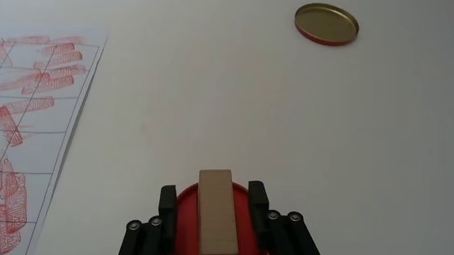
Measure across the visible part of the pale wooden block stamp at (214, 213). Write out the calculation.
Actual size ≈ 1.6 cm
Endpoints: (199, 214), (235, 213)
Apparent size = √((235 − 199)² + (214 − 213)²) = 36 px
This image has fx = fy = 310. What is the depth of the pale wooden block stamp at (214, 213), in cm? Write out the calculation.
Distance from the camera = focal length × actual size / apparent size = 310 × 1.6 / 36 = 13.8 cm
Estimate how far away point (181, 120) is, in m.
0.267
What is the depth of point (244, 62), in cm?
30.7
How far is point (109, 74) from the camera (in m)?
0.287
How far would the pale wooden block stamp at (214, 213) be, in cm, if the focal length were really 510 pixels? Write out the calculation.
Distance from the camera = focal length × actual size / apparent size = 510 × 1.6 / 36 = 22.7 cm
